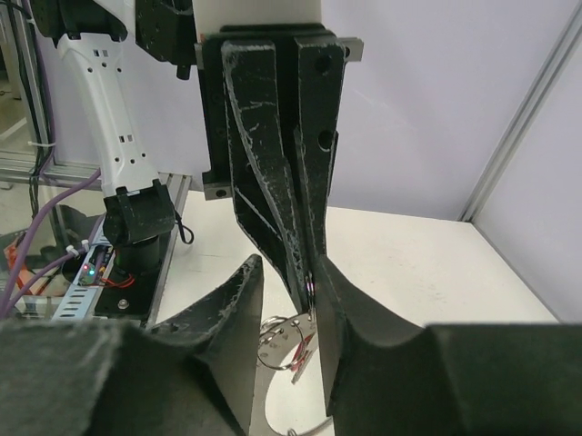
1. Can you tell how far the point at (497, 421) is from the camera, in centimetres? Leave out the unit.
2.9
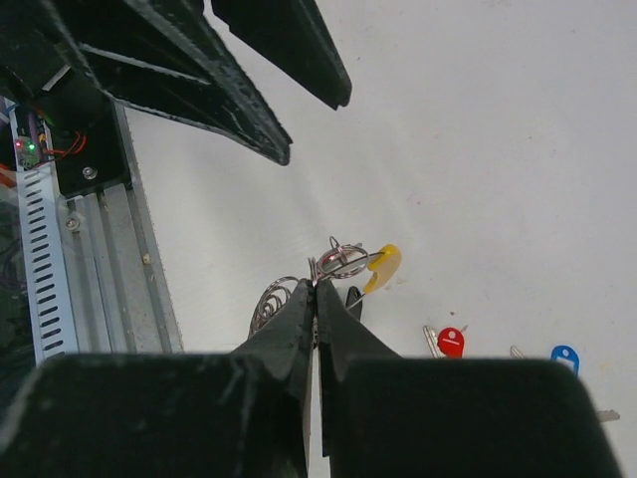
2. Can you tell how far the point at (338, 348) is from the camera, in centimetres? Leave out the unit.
8.2
